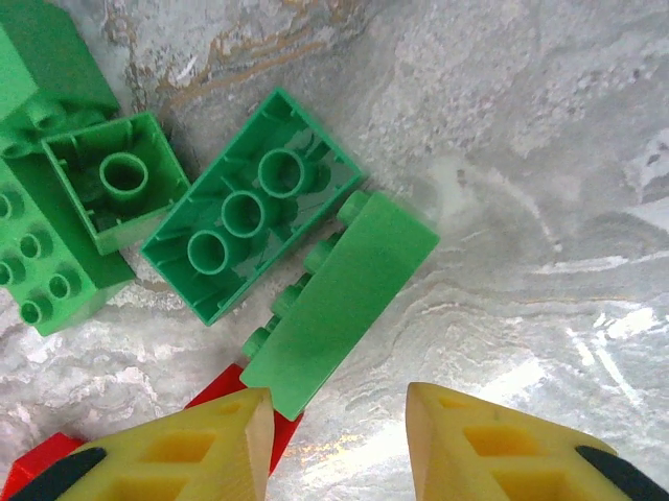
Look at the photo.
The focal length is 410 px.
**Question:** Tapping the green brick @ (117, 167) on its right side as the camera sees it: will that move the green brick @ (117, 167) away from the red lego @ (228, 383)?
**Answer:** yes

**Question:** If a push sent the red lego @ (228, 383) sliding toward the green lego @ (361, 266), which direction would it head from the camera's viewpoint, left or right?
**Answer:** right

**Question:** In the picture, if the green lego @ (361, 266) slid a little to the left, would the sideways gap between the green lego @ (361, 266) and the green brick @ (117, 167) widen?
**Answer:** no

